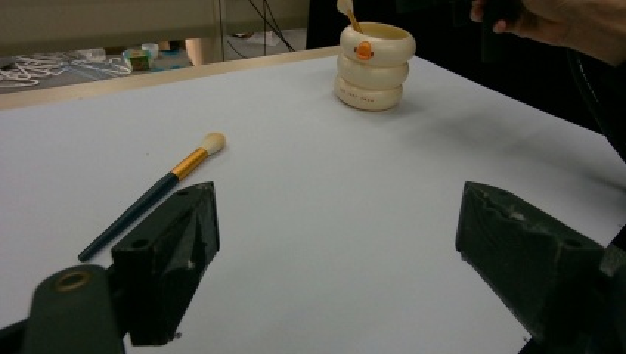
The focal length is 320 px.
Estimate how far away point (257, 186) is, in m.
0.32
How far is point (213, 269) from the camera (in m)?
0.24
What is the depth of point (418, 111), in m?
0.48
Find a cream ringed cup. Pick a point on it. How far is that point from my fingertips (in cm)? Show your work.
Where the fingertips would meet: pixel (340, 198), depth ≈ 11.4 cm
Cream ringed cup: pixel (374, 71), depth ≈ 41.9 cm
Ahead = object depth - fingertip depth = 41.9 - 11.4 = 30.5 cm
Right of the fingertips ≈ 7.1 cm
Down from the fingertips ≈ -14.6 cm
Straight-line distance = √(ahead² + right² + down²) = √(30.5² + 7.1² + (-14.6)²) = 34.6 cm
